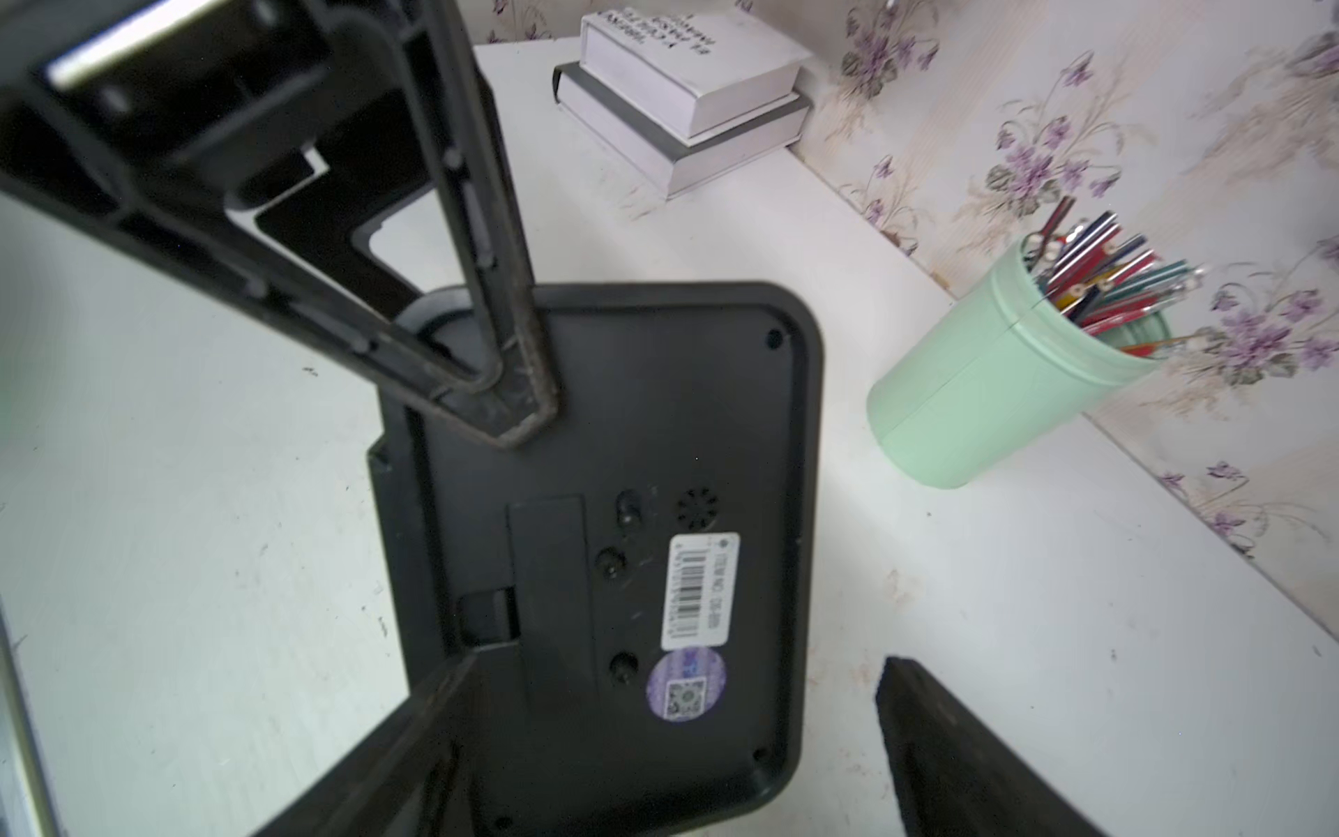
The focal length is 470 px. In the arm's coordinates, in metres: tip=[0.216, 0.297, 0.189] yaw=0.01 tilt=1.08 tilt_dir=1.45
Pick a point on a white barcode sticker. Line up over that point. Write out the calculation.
White barcode sticker: at (704, 556)
Where the gripper would land: (647, 699)
Gap right in the picture ~ 0.008 m
Gap up in the picture ~ 0.028 m
Picture right, in the arm's axes = (cos(yaw), sin(yaw)) = (cos(0.01), sin(0.01)) = (1.000, 0.010)
Picture up, in the arm's axes = (-sin(yaw), cos(yaw)) = (-0.010, 1.000)
Move = gap right * picture right + gap up * picture up = 0.008 * (1.000, 0.010) + 0.028 * (-0.010, 1.000) = (0.008, 0.028) m
Target = tip + move = (0.216, 0.297) + (0.008, 0.028) = (0.224, 0.325) m
Distance to move = sqrt(0.008**2 + 0.028**2) = 0.029 m
Already lined up (within 0.02 m)? 0.029 >= 0.02, so no
